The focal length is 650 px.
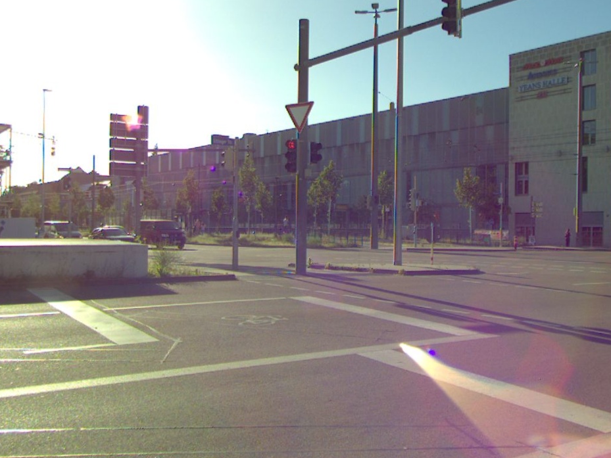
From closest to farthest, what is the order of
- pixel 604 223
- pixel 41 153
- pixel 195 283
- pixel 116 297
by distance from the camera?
pixel 116 297
pixel 195 283
pixel 41 153
pixel 604 223

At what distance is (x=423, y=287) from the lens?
1299 centimetres

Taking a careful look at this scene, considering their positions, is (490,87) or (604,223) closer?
(604,223)

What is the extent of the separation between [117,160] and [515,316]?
85.8 feet

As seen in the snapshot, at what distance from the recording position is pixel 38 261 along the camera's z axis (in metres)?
12.3

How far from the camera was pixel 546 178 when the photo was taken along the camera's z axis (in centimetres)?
7128

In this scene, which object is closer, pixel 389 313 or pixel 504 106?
pixel 389 313

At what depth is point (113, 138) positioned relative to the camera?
32.0m

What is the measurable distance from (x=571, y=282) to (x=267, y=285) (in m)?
7.36

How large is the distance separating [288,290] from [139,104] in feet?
77.2

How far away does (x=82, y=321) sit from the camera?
321 inches

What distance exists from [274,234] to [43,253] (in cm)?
3695

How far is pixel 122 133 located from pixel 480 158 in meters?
54.9

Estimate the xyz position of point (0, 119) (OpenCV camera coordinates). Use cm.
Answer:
(-2225, -764, 4589)

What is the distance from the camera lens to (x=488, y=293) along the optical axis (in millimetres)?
12483

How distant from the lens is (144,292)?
10903 millimetres

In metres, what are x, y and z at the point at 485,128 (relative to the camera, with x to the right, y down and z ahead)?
(21.17, -11.49, 77.79)

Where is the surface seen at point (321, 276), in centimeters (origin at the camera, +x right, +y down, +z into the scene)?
(33, 103, 1444)

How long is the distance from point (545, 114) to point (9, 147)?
178 feet

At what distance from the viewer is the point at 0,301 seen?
956 centimetres

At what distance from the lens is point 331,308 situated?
9.74 m

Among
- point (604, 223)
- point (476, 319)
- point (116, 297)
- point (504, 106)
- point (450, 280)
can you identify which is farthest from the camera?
point (504, 106)
